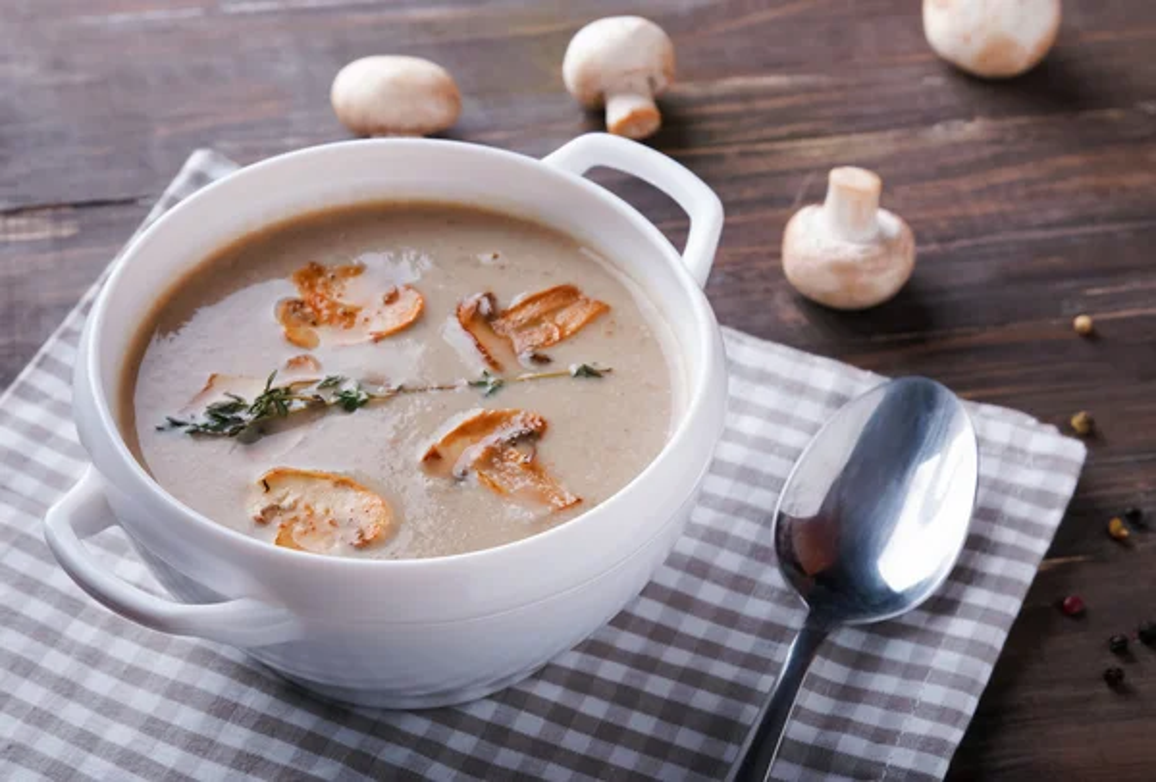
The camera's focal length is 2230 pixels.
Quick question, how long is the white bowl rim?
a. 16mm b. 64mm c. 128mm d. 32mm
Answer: c
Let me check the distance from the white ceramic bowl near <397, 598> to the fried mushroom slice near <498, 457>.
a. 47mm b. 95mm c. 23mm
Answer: a
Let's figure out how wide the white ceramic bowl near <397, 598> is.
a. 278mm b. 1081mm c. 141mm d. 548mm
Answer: c
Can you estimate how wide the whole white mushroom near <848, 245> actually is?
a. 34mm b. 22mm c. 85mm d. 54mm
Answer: a
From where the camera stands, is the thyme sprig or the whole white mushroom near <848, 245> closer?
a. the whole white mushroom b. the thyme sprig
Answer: b
